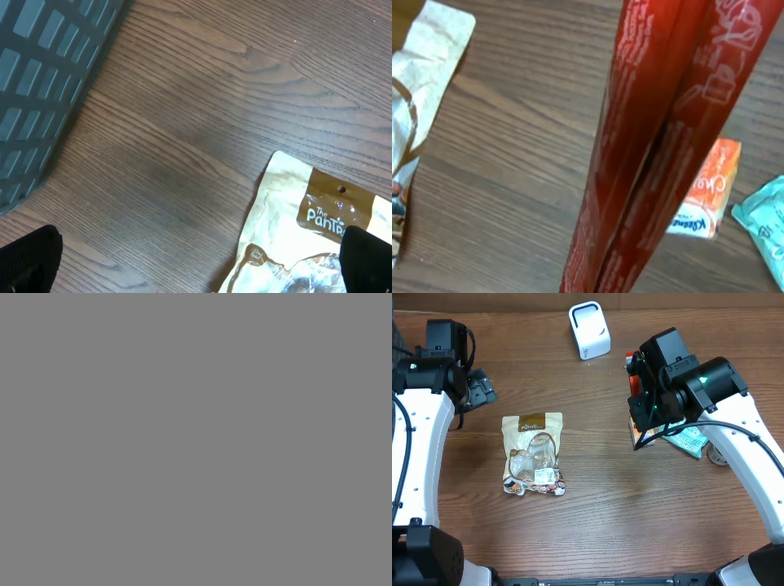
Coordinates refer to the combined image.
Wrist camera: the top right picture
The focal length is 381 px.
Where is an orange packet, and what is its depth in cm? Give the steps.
Position in the image: (707, 204)
Opposite edges: (689, 236), (739, 142)
Size in pixels = √((739 - 689)² + (236 - 142)²) = 106 px
True size ≈ 7.5 cm
Depth = focal length · true size / size in pixels = 381 · 7.5 / 106 = 27.0 cm
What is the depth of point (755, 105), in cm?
28.4
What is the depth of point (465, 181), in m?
0.319
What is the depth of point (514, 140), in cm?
31.0
